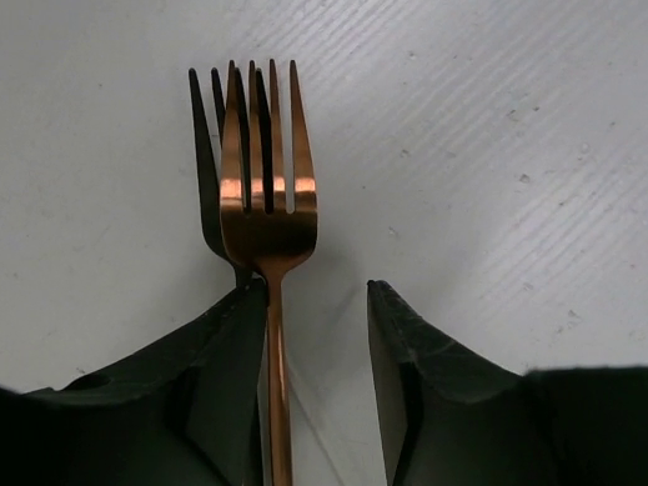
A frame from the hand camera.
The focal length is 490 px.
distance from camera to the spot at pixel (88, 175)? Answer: 0.154 metres
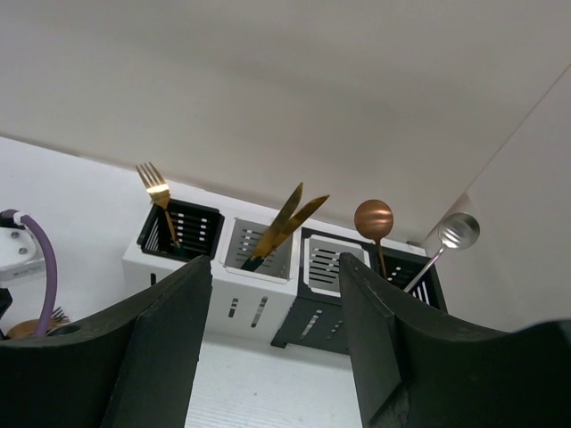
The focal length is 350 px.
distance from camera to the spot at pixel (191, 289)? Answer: 0.118 metres
